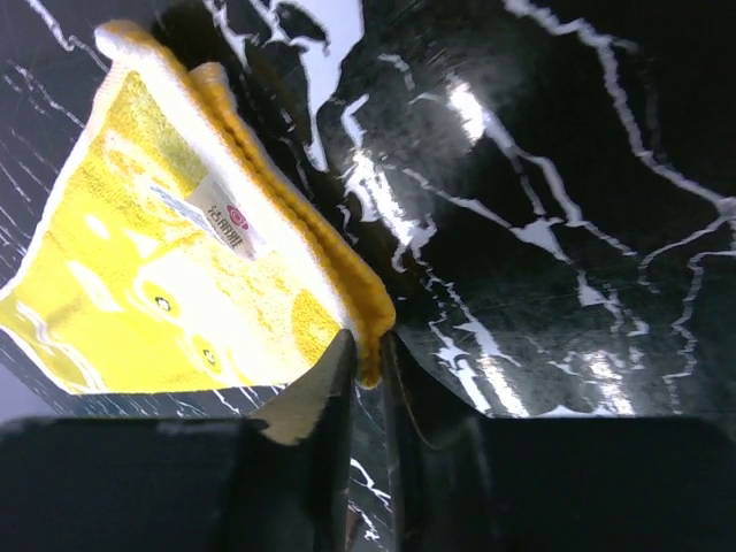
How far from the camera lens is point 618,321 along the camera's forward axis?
0.110 m

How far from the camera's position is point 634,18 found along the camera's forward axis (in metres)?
0.073

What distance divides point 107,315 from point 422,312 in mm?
222

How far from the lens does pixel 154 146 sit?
0.472 feet

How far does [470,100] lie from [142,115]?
10.2 centimetres

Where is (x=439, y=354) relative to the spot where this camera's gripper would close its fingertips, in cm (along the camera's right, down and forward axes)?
(2.4, 0.5, 0.3)

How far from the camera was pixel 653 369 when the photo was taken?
0.371 ft

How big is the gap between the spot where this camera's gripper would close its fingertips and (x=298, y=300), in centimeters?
2.9

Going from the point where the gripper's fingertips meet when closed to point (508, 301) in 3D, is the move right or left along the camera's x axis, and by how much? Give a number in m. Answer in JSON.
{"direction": "right", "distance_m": 0.039}

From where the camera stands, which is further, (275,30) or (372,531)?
(372,531)

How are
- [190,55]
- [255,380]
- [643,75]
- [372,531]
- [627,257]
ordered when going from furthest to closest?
[372,531], [255,380], [190,55], [627,257], [643,75]

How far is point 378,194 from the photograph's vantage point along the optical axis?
12.2 cm

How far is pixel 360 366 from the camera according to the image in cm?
14.4

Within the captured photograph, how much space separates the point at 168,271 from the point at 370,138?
0.127 m

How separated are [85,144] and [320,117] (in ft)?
0.353

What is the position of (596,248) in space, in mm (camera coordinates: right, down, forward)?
(50, -7, 101)

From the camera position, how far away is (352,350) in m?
0.137

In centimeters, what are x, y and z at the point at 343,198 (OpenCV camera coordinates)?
(-0.8, -2.4, 12.9)

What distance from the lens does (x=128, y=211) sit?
18.1 centimetres

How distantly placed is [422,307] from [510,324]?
27 mm

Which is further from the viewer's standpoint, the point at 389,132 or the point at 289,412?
the point at 389,132

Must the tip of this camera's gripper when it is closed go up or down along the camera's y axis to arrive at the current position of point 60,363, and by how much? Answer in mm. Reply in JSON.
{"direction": "down", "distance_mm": 61}

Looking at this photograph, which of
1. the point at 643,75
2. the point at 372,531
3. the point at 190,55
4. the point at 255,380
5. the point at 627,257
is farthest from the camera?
the point at 372,531

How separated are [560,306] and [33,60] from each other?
0.646 feet

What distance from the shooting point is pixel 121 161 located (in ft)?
0.527

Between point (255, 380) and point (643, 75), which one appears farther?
point (255, 380)

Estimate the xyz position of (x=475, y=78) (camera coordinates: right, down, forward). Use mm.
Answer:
(21, -41, 91)
